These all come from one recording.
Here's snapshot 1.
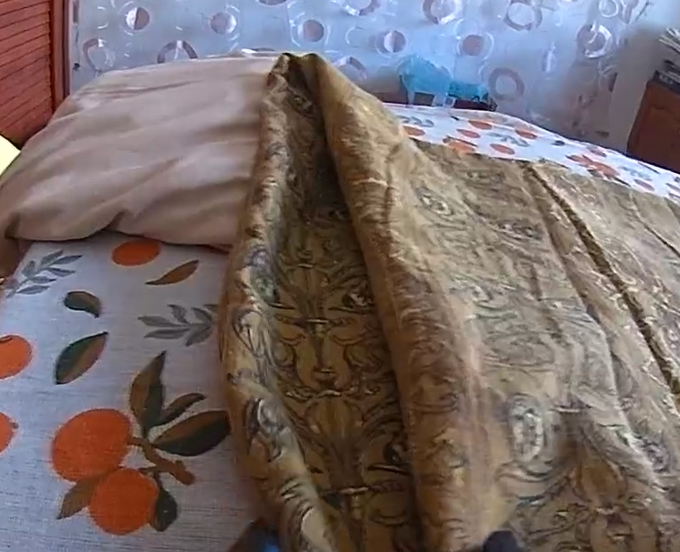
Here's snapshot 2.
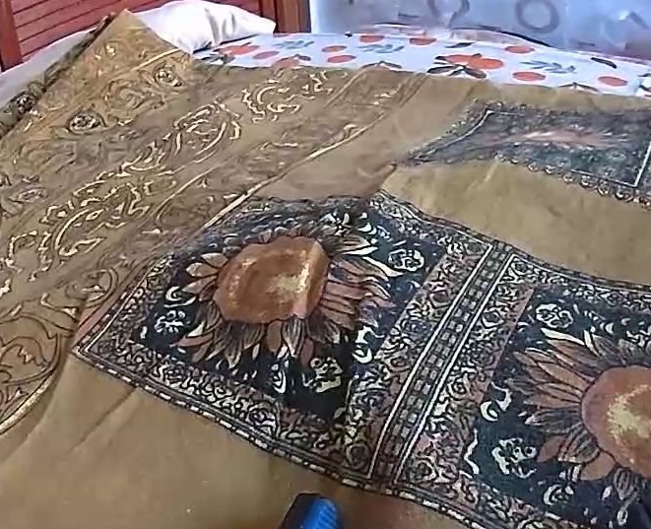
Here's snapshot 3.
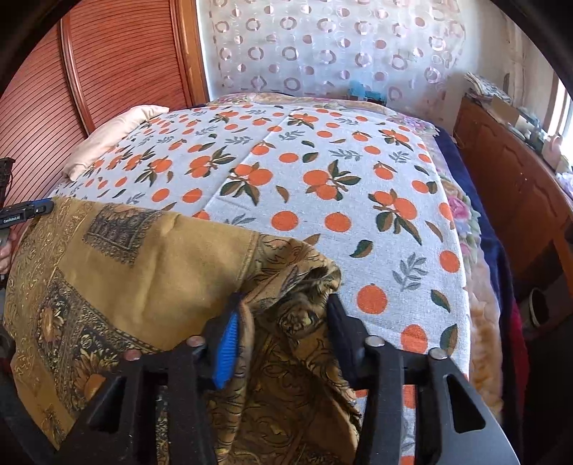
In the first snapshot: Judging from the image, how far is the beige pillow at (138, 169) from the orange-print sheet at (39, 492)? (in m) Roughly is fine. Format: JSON {"result_m": 0.14}
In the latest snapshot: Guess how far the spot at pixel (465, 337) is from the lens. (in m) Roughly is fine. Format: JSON {"result_m": 0.10}
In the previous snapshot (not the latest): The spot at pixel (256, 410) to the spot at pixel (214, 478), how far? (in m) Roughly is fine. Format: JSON {"result_m": 0.02}
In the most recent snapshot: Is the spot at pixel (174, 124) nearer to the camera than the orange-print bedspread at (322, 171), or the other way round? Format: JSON {"result": "orange-print bedspread at (322, 171)"}
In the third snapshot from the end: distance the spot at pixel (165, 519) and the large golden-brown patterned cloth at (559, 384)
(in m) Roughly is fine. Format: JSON {"result_m": 0.11}
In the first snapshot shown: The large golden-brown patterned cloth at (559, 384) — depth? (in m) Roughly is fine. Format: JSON {"result_m": 0.14}
